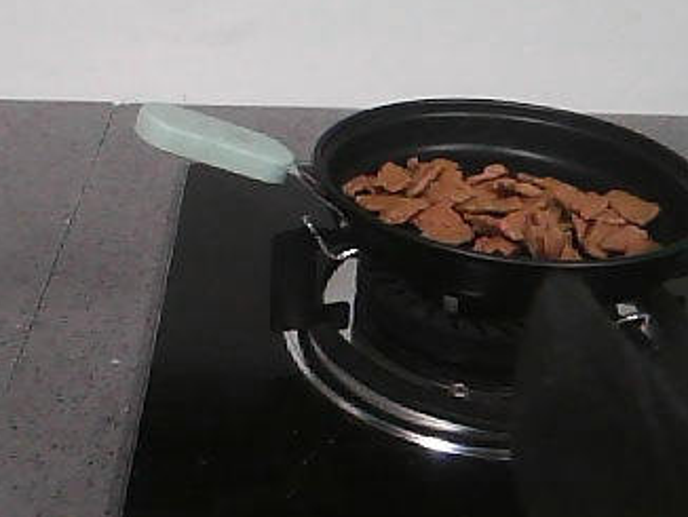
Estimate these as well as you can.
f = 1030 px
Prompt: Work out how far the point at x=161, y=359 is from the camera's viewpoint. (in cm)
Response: 46.5 centimeters

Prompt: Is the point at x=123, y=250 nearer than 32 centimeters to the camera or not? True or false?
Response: false

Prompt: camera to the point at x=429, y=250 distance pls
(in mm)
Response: 386 millimeters

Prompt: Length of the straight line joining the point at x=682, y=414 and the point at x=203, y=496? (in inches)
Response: 12.8 inches

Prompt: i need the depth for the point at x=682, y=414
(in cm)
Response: 9.1 centimeters

